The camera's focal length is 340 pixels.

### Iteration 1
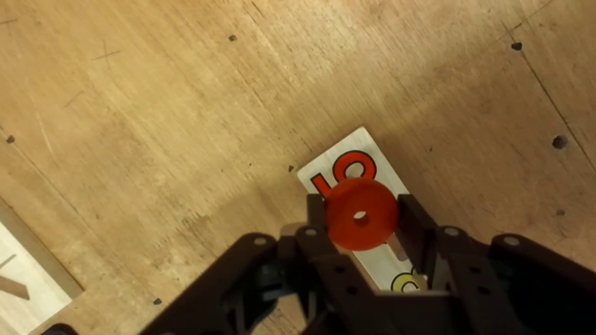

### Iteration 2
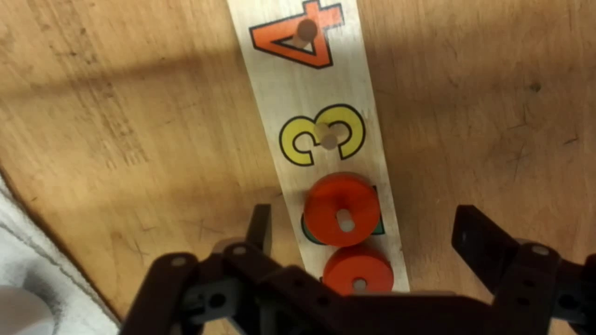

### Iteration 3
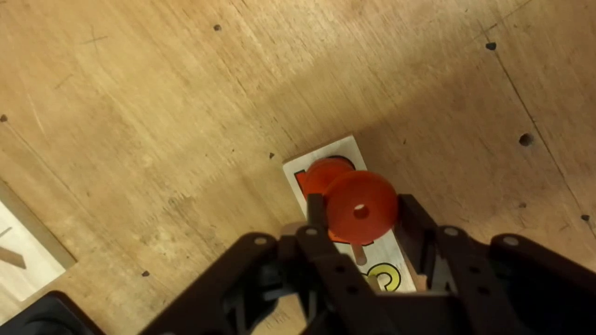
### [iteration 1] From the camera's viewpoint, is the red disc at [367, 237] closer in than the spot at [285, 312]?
Yes.

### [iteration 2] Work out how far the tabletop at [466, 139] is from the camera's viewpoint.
About 17.8 centimeters.

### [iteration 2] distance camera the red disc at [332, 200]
The red disc at [332, 200] sits about 17.1 centimeters away.

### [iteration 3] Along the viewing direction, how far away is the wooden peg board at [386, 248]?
26.1 centimeters or so.

